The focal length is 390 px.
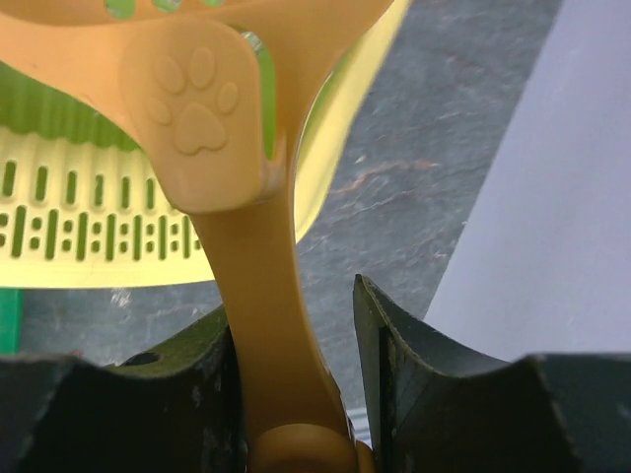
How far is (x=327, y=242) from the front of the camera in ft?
1.259

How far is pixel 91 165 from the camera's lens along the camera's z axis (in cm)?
19.1

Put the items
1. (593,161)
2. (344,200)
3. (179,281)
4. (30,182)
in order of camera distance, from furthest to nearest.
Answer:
1. (593,161)
2. (344,200)
3. (179,281)
4. (30,182)

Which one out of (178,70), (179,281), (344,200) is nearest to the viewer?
(178,70)

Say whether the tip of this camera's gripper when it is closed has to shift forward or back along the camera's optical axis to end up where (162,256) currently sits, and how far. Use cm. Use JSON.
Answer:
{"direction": "forward", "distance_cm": 6.5}

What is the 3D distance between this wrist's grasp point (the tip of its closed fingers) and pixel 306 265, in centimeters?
23.3

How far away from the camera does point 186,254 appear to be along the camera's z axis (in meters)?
0.221

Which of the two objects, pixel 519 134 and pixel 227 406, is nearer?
pixel 227 406

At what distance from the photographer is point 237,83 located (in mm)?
62

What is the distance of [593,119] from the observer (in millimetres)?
400

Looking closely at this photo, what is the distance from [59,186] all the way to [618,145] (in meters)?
0.473

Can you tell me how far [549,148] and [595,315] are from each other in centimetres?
18.7

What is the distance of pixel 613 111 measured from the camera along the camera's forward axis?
0.385 meters

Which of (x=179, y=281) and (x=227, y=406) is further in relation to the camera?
(x=179, y=281)

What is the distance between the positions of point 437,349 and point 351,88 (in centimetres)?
15.3

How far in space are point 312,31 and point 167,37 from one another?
26 mm

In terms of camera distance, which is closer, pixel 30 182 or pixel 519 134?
pixel 30 182

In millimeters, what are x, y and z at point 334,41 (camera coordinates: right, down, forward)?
(4, -36, 71)

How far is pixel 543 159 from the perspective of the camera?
437mm

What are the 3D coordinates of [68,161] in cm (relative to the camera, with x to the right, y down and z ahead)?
(-12.0, -3.7, 18.6)

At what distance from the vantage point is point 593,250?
1.278 feet

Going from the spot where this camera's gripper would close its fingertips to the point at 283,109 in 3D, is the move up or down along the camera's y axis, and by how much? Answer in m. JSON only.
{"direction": "up", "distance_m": 0.042}

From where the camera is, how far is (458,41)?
359mm

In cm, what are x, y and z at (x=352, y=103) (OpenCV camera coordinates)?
(2.0, -7.0, 20.2)

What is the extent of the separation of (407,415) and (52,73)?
0.295 ft

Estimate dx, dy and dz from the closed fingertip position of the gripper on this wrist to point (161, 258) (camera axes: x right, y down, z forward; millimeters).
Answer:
(-83, -6, 65)

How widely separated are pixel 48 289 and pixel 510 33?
0.473 meters
